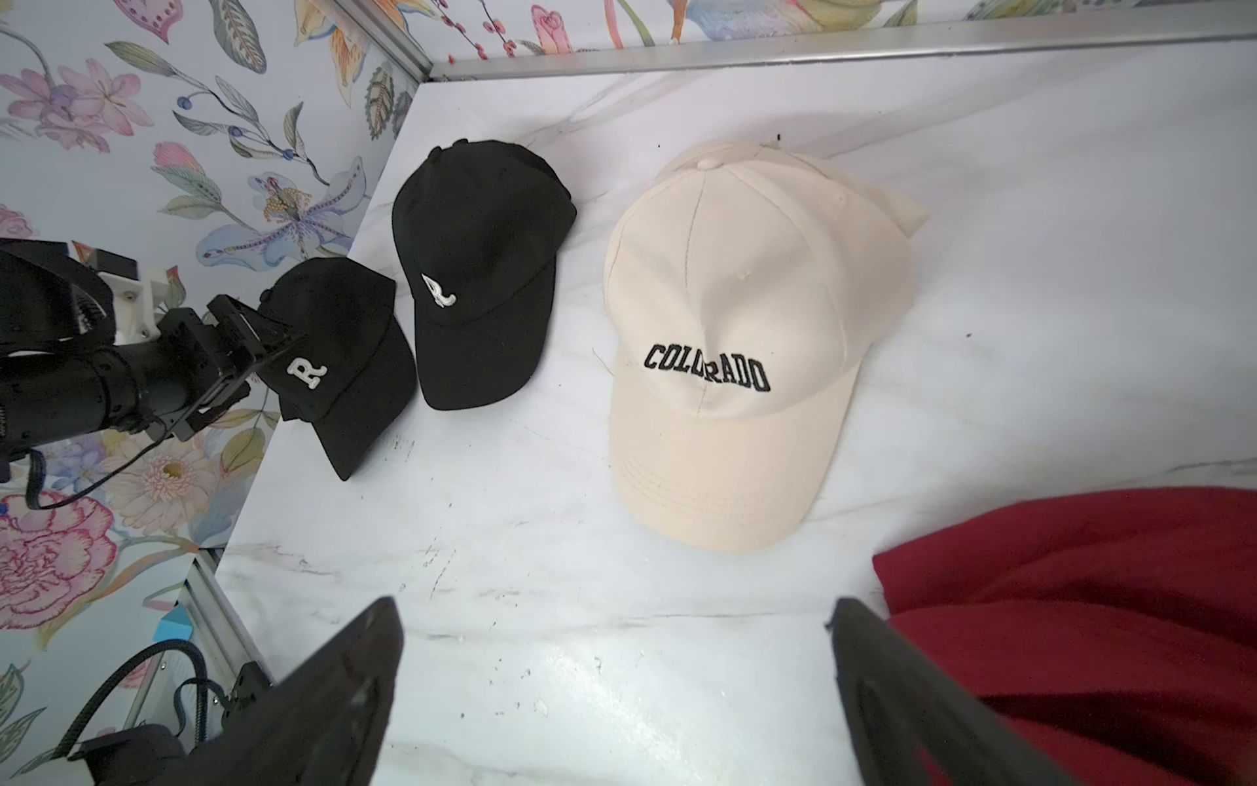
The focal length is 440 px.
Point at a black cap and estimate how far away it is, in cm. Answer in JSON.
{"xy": [482, 208], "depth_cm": 36.2}
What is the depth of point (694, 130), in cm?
39.4
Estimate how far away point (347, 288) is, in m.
0.49
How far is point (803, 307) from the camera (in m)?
0.23
